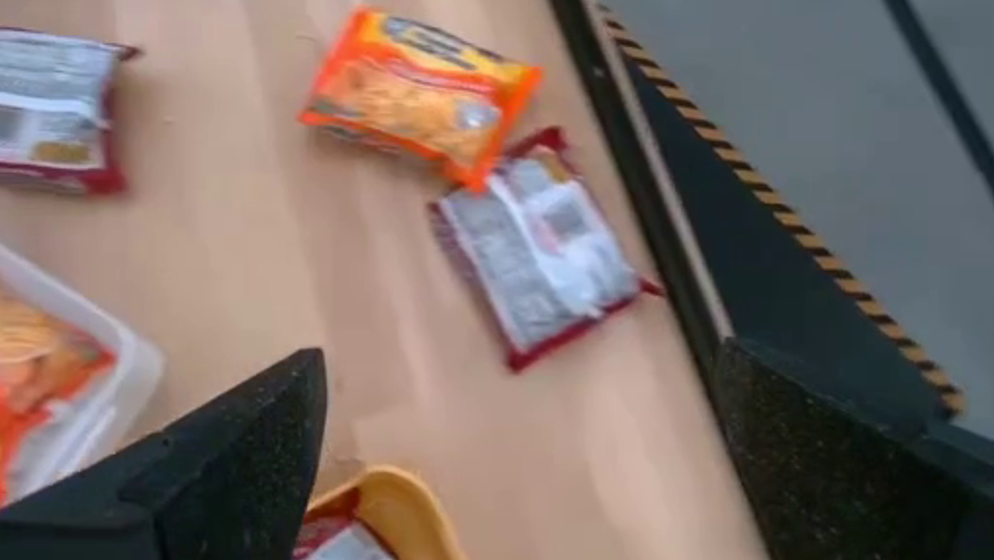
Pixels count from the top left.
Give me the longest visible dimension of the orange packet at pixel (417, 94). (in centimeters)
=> approx. 14.2 centimeters
